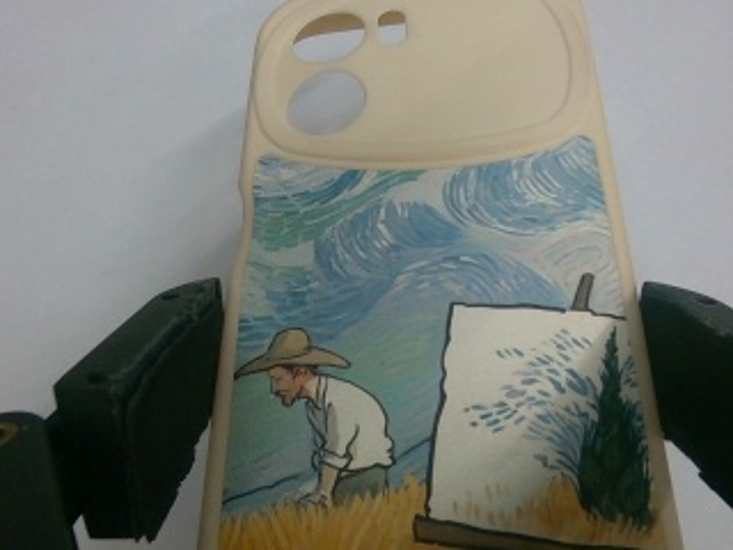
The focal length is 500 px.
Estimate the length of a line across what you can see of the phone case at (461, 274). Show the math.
True size ≈ 7.0 cm
Edges: (231, 273), (629, 275)
Apparent size = sqrt((629 - 231)^2 + (275 - 273)^2) = 398 px
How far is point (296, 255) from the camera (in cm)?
8.8
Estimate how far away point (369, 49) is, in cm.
11.0
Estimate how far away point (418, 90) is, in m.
0.10
